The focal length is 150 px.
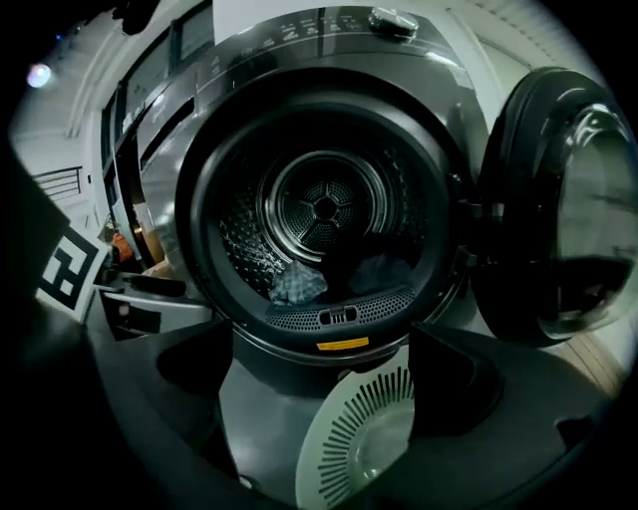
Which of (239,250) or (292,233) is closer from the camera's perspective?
(239,250)

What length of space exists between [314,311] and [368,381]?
0.565 ft

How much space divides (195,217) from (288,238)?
0.49m

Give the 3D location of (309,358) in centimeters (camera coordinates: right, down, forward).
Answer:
(-1.9, 21.9, 27.6)

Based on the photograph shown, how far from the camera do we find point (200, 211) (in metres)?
0.19

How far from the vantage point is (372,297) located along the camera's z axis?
0.943 feet

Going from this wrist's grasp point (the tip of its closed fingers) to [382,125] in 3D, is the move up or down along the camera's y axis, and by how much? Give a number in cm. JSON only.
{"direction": "up", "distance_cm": 20.4}

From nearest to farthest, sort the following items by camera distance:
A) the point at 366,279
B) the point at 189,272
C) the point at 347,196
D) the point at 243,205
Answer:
the point at 189,272, the point at 366,279, the point at 243,205, the point at 347,196

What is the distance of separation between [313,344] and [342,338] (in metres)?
0.06

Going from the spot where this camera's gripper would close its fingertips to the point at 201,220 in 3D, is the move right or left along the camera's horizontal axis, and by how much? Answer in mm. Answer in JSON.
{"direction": "left", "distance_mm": 174}

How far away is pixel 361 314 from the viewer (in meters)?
0.27

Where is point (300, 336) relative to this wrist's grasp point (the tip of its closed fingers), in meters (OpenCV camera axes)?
(-0.029, 0.113, 0.171)

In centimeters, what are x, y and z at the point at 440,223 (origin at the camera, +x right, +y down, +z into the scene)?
(17.2, -4.2, 17.8)

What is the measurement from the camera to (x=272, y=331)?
10.90 inches

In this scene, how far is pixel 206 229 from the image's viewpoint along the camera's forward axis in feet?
0.68

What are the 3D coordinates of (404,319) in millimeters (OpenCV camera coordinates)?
(153, 119, 237)

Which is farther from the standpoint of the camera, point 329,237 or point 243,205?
point 329,237

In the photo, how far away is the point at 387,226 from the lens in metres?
0.59

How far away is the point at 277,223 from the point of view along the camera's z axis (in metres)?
0.65

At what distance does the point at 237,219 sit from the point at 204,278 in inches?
11.91

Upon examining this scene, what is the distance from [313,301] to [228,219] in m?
0.37

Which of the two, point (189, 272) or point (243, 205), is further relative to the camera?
point (243, 205)

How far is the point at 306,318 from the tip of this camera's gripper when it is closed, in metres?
0.20

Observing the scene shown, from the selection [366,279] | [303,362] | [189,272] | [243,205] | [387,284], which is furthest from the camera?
[243,205]

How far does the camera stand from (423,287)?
8.56 inches

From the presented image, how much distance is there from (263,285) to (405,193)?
1.900ft

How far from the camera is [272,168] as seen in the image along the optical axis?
0.56 m
